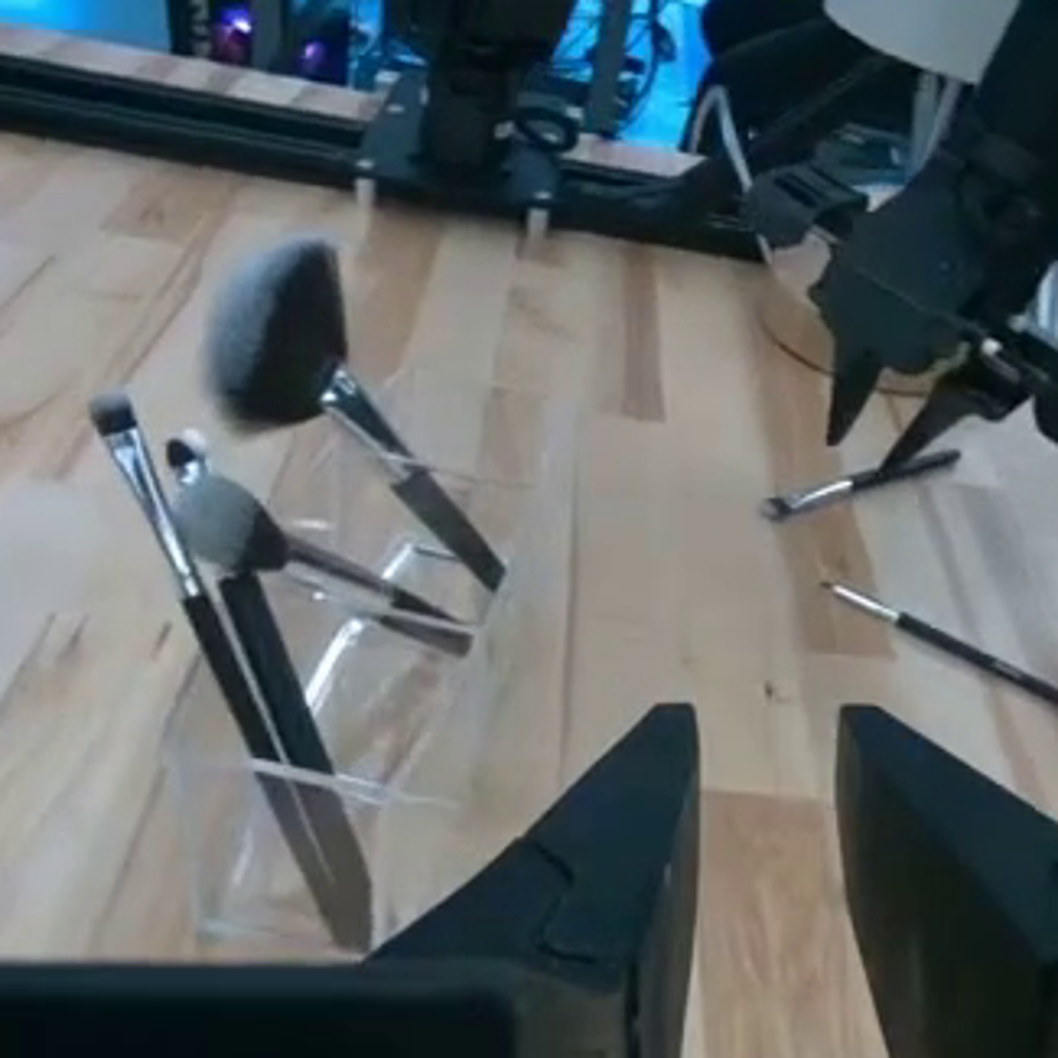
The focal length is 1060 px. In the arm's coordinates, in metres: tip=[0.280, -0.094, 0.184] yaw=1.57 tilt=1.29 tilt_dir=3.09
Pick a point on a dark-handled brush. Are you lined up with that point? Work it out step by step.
Dark-handled brush: pixel (284, 382)
Where the gripper would land if it went straight down: below the image
Offset right in the image ≈ -0.112 m
Offset up in the image ≈ 0.201 m
Image right, in the arm's axes = (cos(yaw), sin(yaw)) = (cos(1.57), sin(1.57)) = (0.001, 1.000)
Image up, in the arm's axes = (-sin(yaw), cos(yaw)) = (-1.000, 0.001)
Move = offset right · image right + offset up · image up = -0.112 · (0.001, 1.000) + 0.201 · (-1.000, 0.001) = (-0.201, -0.112) m
New position = tip + move = (0.280, -0.094) + (-0.201, -0.112) = (0.079, -0.206) m
Distance to move = √((-0.201)² + (-0.112)²) = 0.230 m
Lined up (within 0.02 m)? 0.230 ≥ 0.02, so no
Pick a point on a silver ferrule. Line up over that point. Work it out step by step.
Silver ferrule: pixel (125, 444)
Where the gripper would land if it went straight down: below the image
Offset right in the image ≈ -0.129 m
Offset up in the image ≈ 0.136 m
Image right, in the arm's axes = (cos(yaw), sin(yaw)) = (cos(1.57), sin(1.57)) = (0.001, 1.000)
Image up, in the arm's axes = (-sin(yaw), cos(yaw)) = (-1.000, 0.001)
Move = offset right · image right + offset up · image up = -0.129 · (0.001, 1.000) + 0.136 · (-1.000, 0.001) = (-0.136, -0.129) m
New position = tip + move = (0.280, -0.094) + (-0.136, -0.129) = (0.144, -0.223) m
Distance to move = √((-0.136)² + (-0.129)²) = 0.187 m
Lined up to begin with (within 0.02 m)? 0.187 ≥ 0.02, so no
